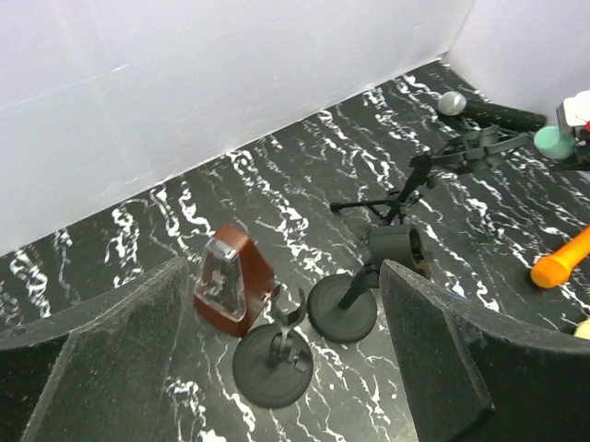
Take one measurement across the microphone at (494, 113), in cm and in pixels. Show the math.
Real size ≈ 23.9 cm
Endpoints: (438, 101), (545, 124)
Apparent size = √((545 − 438)² + (124 − 101)²) = 109 px
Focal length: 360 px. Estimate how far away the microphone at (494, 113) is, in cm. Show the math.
Depth = focal length × real size / apparent size = 360 × 23.9 / 109 = 78.9 cm
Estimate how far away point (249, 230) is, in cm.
62.4
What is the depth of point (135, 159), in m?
0.586
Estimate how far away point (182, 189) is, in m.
0.653
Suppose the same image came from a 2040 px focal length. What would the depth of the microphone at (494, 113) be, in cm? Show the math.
Depth = focal length × real size / apparent size = 2040 × 23.9 / 109 = 447.3 cm
